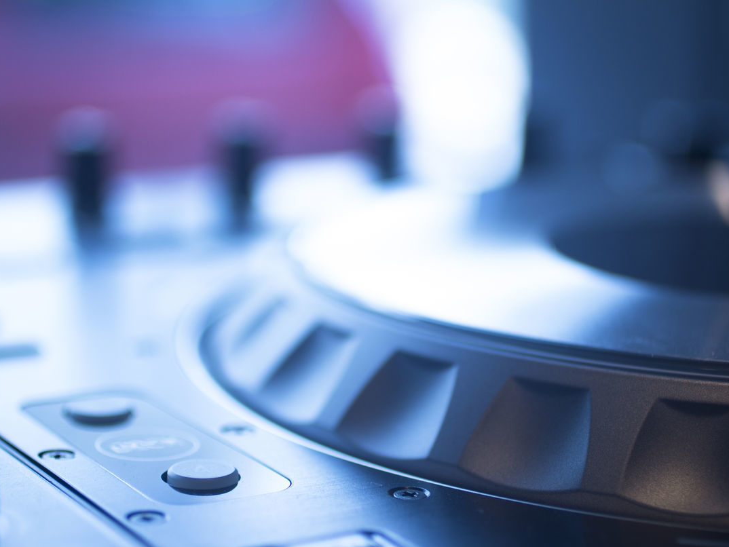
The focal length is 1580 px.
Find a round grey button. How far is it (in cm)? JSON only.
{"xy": [202, 474], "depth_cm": 19.3}
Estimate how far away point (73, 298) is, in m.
0.279
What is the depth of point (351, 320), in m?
0.223
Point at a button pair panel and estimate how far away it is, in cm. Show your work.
Position in the image: (155, 450)
Opposite edges: (30, 406), (282, 489)
Apparent span = sqrt((282 - 30)^2 + (489 - 406)^2) = 265 px
Actual span ≈ 3.4 cm
Distance from the camera = focal length * actual span / apparent span = 1580 * 3.4 / 265 = 20.3 cm
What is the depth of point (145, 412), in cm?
22.0
